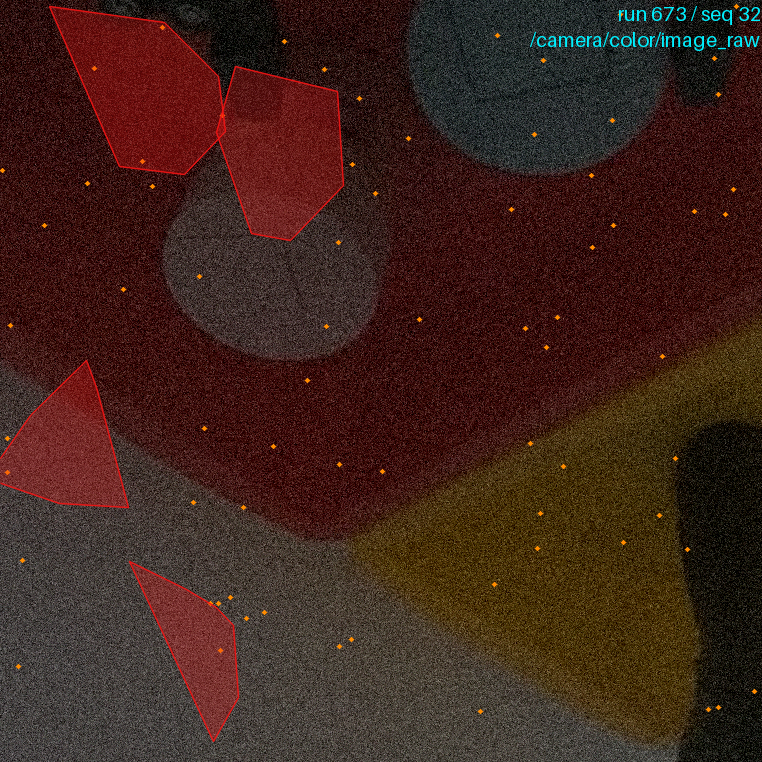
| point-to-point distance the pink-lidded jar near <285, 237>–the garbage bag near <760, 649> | 18.3 centimeters |
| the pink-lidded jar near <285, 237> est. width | 4.4 centimeters |
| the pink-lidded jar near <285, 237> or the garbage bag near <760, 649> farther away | The garbage bag |
